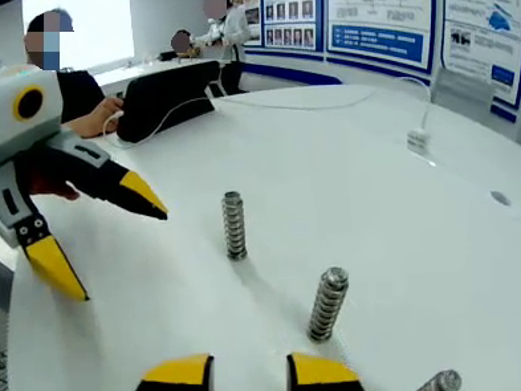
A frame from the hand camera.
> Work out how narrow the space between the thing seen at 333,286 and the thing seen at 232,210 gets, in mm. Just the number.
82
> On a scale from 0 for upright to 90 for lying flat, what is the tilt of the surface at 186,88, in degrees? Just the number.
25
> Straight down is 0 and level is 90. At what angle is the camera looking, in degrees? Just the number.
58
